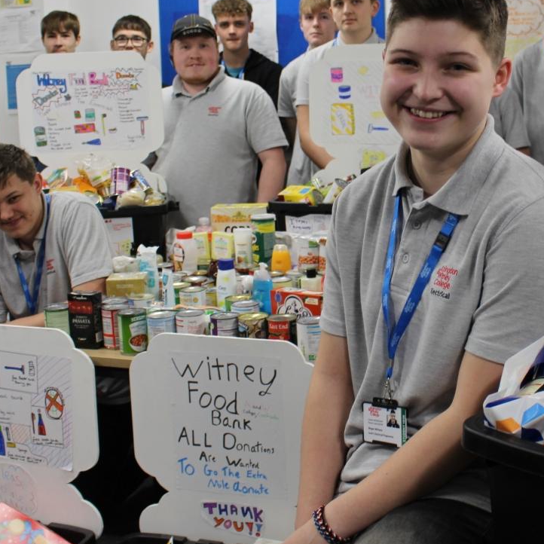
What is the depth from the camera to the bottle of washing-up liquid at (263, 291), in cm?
240.4
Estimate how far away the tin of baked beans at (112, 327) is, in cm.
233.8
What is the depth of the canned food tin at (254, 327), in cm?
216.4
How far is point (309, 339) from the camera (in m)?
2.121
